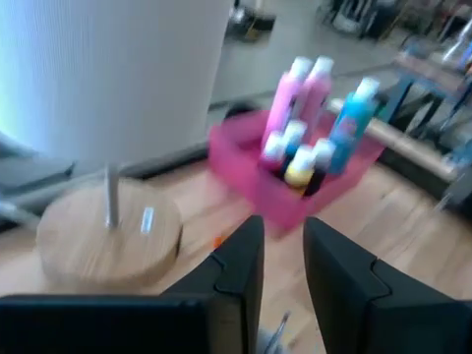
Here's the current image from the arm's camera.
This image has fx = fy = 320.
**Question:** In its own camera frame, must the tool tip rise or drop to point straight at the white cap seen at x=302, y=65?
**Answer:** Head up to aim at the white cap seen at x=302, y=65.

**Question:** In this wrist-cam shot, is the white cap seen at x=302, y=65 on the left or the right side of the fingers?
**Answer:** My answer: right.

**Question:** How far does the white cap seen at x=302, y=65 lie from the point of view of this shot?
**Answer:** Close to 483mm.

